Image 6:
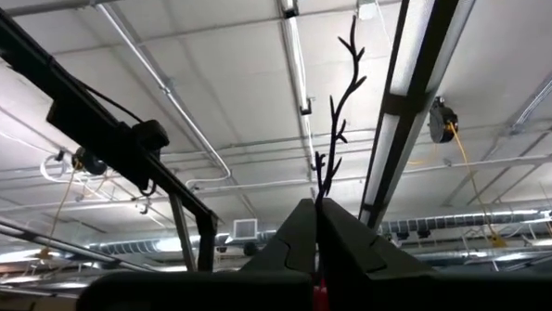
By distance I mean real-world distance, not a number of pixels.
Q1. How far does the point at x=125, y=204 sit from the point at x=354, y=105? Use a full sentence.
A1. Measured in 3D, the distance from the point at x=354, y=105 to the point at x=125, y=204 is 9.9 ft.

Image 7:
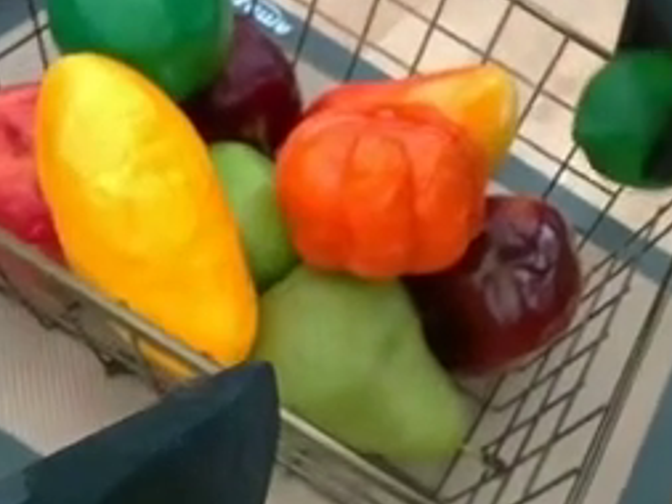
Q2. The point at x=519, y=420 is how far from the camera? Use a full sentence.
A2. The point at x=519, y=420 appears at a camera distance of 1.3 ft.

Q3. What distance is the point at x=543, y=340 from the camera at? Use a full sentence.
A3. The z-distance from the camera to the point at x=543, y=340 is 1.2 ft.

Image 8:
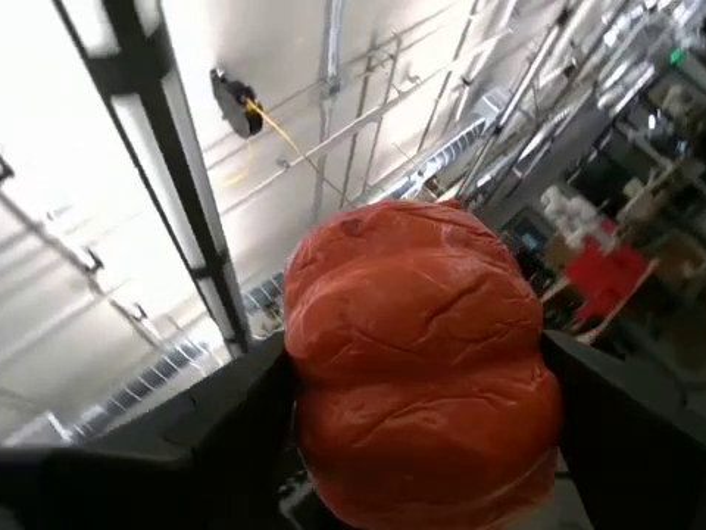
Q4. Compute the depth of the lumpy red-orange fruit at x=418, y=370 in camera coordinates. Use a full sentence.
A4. The lumpy red-orange fruit at x=418, y=370 sits 0.3 ft from the camera.

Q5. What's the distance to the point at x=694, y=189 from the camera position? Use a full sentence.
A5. The point at x=694, y=189 is at a depth of 14.8 ft.

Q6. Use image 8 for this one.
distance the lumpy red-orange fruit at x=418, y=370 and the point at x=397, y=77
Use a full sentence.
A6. The vector from the lumpy red-orange fruit at x=418, y=370 to the point at x=397, y=77 has a length of 13.2 ft.

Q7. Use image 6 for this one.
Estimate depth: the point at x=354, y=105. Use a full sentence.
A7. Seen from the camera, the point at x=354, y=105 lies at a depth of 8.2 ft.

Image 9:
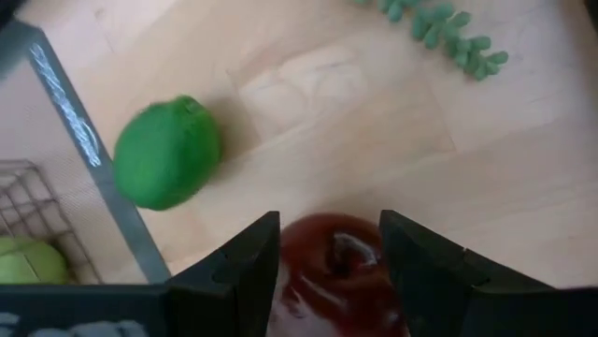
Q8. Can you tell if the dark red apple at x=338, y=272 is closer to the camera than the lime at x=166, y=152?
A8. yes

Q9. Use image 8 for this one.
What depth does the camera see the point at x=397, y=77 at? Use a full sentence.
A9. The distance from the camera to the point at x=397, y=77 is 12.5 ft.

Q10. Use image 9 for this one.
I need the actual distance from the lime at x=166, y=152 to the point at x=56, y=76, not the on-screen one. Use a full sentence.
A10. The Euclidean distance from the lime at x=166, y=152 to the point at x=56, y=76 measures 0.5 ft.

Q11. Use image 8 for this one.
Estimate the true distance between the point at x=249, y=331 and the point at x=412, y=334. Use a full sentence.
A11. In the real scene, the point at x=249, y=331 and the point at x=412, y=334 are separated by 11.1 ft, point to point.

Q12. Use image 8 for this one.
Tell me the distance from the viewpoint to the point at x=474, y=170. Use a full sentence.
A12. Looking through the camera, the point at x=474, y=170 is about 16.8 ft away.

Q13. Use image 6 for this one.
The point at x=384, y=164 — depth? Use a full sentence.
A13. From where the picture was taken, the point at x=384, y=164 is about 5.3 ft away.

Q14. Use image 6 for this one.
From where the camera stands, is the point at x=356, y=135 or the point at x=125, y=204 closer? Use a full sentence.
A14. Comparing how far the point at x=356, y=135 and the point at x=125, y=204 are from the camera, the nearer is the point at x=356, y=135.

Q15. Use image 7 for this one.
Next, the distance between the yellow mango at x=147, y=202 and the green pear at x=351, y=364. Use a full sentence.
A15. Measured point to point, the yellow mango at x=147, y=202 and the green pear at x=351, y=364 are 0.3 ft apart.

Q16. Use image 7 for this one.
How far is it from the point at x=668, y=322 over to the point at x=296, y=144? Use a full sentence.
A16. The 3D distance between the point at x=668, y=322 and the point at x=296, y=144 comes to 0.8 ft.

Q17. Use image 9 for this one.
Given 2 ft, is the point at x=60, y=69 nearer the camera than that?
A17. yes

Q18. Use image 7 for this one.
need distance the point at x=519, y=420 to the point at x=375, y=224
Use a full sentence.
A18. The estimated distance from the point at x=375, y=224 to the point at x=519, y=420 is 0.5 ft.

